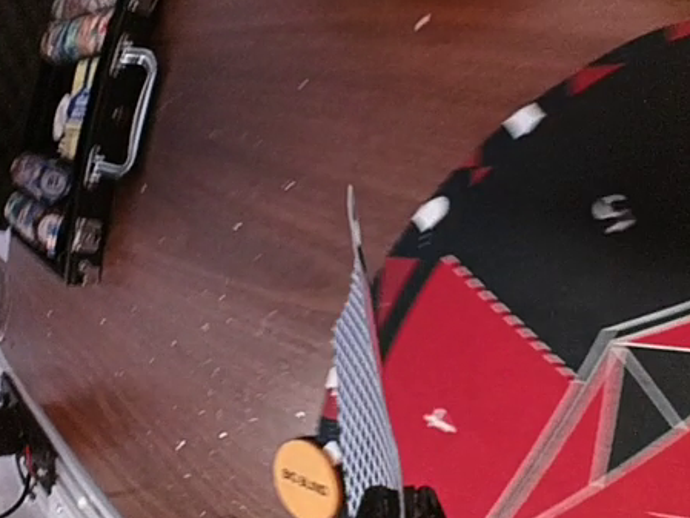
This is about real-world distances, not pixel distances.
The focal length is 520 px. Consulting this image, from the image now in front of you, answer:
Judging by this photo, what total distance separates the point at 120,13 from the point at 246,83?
167 mm

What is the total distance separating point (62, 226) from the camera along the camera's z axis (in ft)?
1.400

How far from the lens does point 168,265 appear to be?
0.356 m

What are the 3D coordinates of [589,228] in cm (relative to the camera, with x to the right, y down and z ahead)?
(9.3, -1.1, 18.4)

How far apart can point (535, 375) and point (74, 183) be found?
1.221ft

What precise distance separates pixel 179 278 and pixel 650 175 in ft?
0.958

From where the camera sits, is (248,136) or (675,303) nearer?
(675,303)

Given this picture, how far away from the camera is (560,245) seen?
19.1 centimetres

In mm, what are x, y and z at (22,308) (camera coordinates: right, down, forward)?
(-406, 66, 571)

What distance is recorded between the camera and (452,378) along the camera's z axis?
0.713 feet

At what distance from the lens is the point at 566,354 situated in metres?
0.188

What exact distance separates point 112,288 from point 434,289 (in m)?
0.296

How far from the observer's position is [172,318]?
0.350 meters

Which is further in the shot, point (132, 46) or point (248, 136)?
point (132, 46)

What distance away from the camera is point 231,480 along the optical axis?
30.8 cm

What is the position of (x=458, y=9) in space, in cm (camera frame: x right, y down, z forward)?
(5.3, -11.8, 22.5)

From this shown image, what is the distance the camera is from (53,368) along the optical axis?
19.55 inches

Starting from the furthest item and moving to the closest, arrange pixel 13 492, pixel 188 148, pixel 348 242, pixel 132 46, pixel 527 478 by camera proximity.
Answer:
pixel 13 492
pixel 132 46
pixel 188 148
pixel 348 242
pixel 527 478

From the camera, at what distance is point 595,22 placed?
184 millimetres

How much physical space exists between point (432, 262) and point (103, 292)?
31.4 centimetres

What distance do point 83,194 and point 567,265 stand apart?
0.369 m

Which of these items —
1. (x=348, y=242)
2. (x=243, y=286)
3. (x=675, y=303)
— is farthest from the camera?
(x=243, y=286)

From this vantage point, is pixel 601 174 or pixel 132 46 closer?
pixel 601 174
